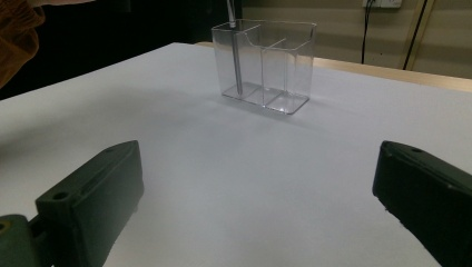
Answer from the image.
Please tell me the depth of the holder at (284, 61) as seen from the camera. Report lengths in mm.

277 mm

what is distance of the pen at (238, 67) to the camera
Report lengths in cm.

32.7 cm

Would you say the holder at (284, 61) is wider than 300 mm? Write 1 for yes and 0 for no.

0

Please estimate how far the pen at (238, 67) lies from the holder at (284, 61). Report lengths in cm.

7.2 cm

